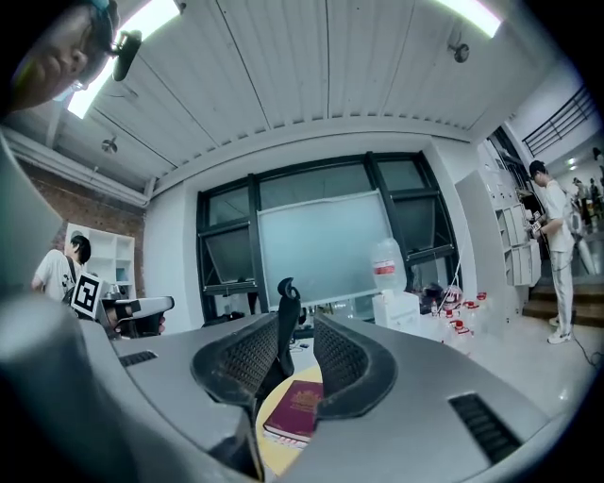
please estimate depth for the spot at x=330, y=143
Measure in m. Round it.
1.5
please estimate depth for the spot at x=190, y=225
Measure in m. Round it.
1.7
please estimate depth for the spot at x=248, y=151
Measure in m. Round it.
1.5
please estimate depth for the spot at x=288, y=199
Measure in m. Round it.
1.9
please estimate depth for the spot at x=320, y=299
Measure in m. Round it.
1.6
